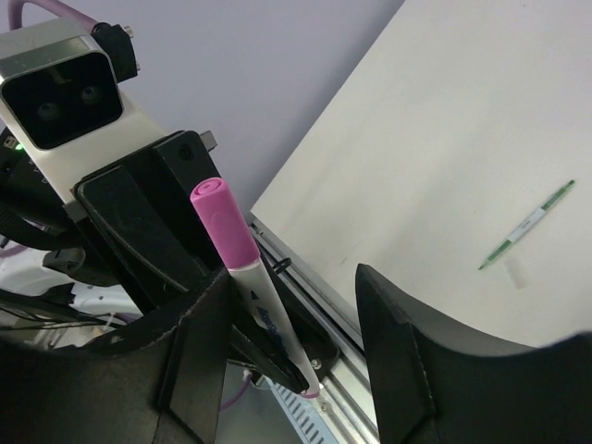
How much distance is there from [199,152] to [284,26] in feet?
1.938

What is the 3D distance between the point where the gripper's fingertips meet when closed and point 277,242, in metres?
0.521

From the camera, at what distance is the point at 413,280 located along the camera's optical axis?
46.4 cm

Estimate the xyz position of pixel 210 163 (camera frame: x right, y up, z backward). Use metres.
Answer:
(-0.043, 0.030, -0.175)

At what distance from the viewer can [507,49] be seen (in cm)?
52.3

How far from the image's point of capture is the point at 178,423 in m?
0.080

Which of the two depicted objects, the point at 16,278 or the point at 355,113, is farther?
the point at 355,113

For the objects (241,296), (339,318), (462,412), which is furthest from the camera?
(339,318)

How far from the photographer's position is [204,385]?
10.0 cm

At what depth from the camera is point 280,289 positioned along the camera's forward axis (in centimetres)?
15.8

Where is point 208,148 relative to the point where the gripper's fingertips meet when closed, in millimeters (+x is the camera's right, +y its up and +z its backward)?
(-44, 58, -34)

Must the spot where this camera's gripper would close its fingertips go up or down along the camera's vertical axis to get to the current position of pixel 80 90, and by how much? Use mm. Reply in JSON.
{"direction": "up", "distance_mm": 76}

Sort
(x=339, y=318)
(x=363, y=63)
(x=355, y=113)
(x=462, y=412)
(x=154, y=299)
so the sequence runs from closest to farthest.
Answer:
(x=462, y=412), (x=154, y=299), (x=339, y=318), (x=355, y=113), (x=363, y=63)

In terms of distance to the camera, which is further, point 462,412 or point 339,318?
point 339,318

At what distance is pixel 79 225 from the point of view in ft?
0.543

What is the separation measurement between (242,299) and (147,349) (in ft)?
0.237

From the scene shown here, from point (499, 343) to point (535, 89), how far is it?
1.710 feet

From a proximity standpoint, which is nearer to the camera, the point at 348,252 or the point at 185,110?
the point at 348,252

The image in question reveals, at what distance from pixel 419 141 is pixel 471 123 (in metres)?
0.076

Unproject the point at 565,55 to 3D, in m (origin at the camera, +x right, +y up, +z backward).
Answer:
(0.343, 0.221, -0.463)

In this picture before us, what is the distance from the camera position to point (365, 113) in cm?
65.8

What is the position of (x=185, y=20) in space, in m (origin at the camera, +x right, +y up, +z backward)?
(-0.184, 0.330, -0.577)

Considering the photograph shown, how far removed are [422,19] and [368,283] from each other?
2.334 ft

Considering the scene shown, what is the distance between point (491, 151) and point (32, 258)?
1.781 ft

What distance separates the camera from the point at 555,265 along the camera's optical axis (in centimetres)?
37.2

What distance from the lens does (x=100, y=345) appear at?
70mm

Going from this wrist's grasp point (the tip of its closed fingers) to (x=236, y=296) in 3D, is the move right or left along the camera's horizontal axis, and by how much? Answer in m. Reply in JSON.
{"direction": "left", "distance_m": 0.023}
